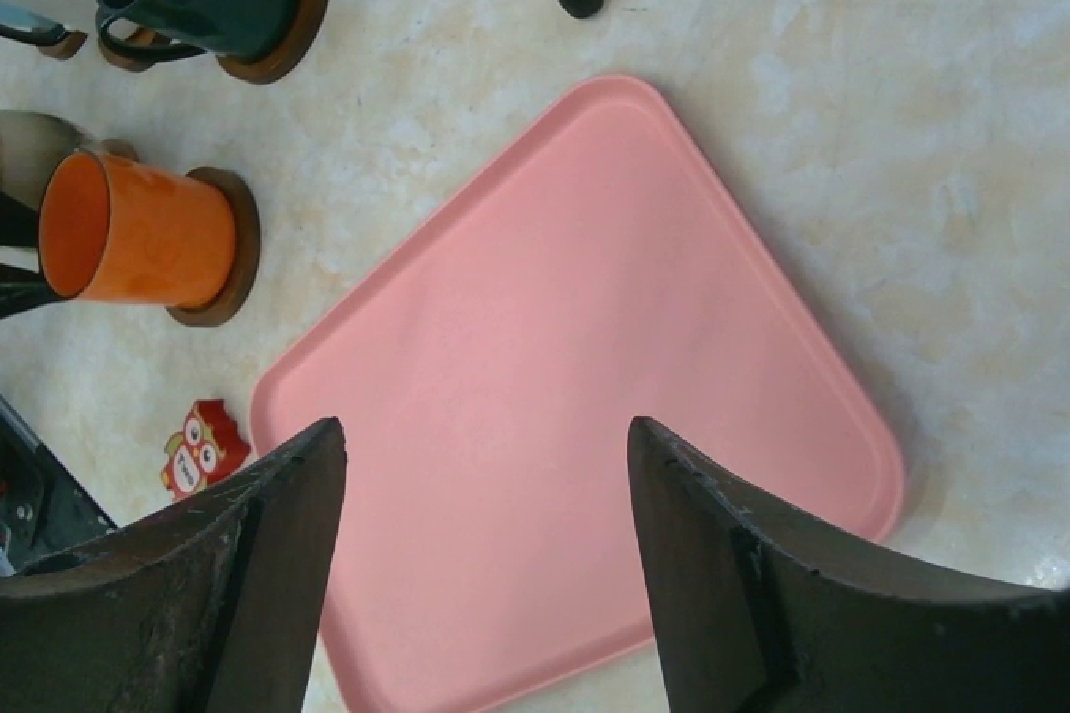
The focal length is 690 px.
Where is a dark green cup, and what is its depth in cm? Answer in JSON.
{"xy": [216, 2], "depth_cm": 38.1}
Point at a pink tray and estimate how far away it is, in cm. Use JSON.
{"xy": [579, 306], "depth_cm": 31.0}
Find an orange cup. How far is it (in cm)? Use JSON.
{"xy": [138, 240], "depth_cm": 38.2}
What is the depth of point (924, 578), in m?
0.068
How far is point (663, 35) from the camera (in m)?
0.294
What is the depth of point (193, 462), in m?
0.444
